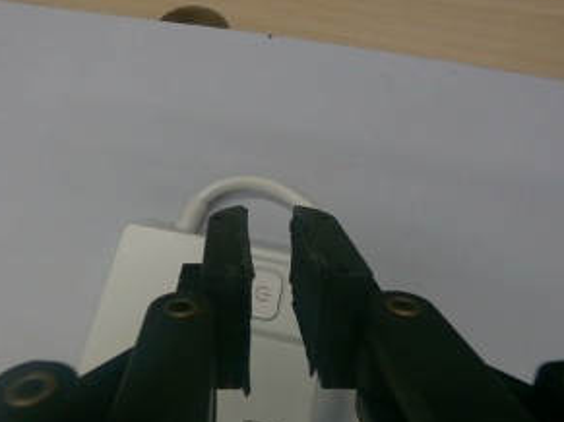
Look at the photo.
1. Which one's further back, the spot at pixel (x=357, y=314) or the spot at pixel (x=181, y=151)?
The spot at pixel (x=181, y=151).
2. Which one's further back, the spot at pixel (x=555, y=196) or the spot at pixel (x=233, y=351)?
The spot at pixel (x=555, y=196).
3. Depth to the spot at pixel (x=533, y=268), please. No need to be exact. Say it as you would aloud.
One hundred ninety-nine millimetres.
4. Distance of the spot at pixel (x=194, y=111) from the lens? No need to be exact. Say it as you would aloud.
Two hundred seventeen millimetres.
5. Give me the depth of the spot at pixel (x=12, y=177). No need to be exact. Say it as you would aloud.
One hundred ninety-five millimetres.
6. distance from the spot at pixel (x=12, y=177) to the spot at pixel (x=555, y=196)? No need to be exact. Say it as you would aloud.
Two hundred sixty-two millimetres.
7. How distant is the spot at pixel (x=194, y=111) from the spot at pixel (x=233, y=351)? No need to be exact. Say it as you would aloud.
One hundred sixty-eight millimetres.
